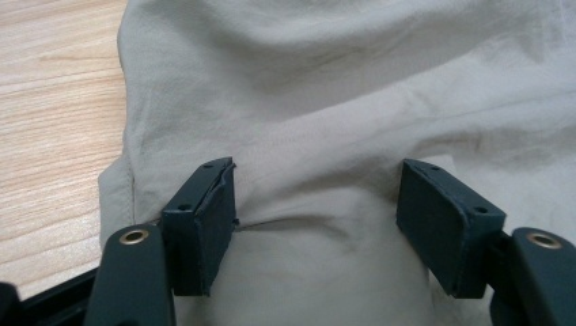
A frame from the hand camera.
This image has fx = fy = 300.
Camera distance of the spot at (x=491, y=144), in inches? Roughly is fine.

4 in.

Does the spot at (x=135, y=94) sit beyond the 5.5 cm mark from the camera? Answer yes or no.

Yes.

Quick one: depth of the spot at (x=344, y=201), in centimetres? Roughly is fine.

10 cm.

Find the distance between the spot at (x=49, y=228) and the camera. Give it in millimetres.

107 mm.

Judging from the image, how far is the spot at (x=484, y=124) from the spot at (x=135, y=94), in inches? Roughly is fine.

5 in.

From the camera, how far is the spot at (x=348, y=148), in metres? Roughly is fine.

0.10 m.

